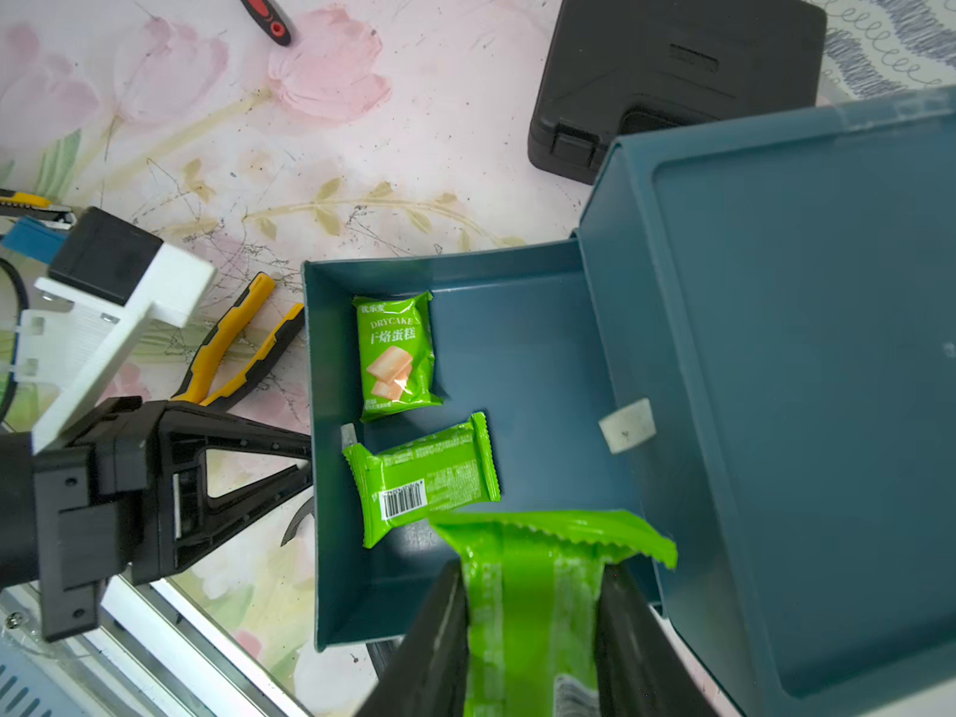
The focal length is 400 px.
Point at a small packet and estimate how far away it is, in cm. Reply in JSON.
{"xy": [396, 347], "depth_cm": 25.7}
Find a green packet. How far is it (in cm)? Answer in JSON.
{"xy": [435, 474], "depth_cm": 24.2}
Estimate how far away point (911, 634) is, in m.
0.128
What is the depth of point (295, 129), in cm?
35.6
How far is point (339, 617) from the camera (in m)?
0.214
